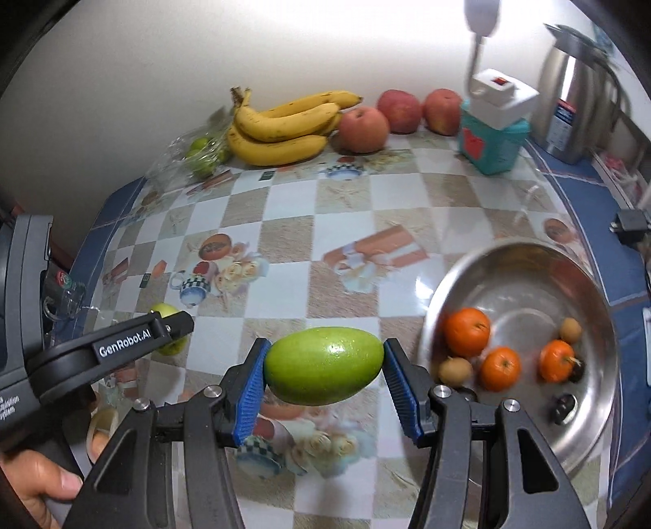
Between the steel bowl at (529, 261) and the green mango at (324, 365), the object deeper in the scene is the steel bowl.
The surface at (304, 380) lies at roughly 4 in from the camera.
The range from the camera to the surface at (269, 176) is 13 in.
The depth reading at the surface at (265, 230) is 11 in.
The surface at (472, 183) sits 10 in from the camera.
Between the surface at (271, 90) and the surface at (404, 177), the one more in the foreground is the surface at (404, 177).
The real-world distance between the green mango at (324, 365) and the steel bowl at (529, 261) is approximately 9 in.
